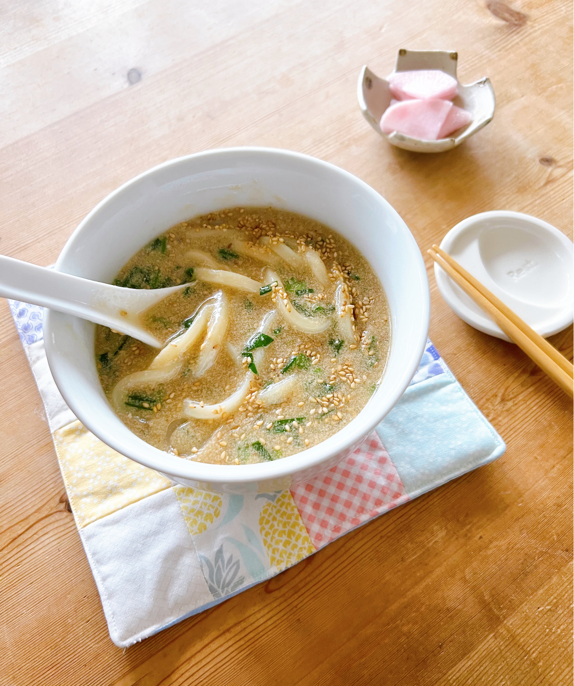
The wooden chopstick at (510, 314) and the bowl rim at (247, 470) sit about 7.7 in from each other.
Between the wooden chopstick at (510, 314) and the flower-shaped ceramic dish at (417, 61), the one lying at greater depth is the flower-shaped ceramic dish.
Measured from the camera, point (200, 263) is 15.9 in away.
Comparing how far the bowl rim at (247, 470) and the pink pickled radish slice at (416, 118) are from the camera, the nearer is the bowl rim.
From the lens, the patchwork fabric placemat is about 14.9 in away.
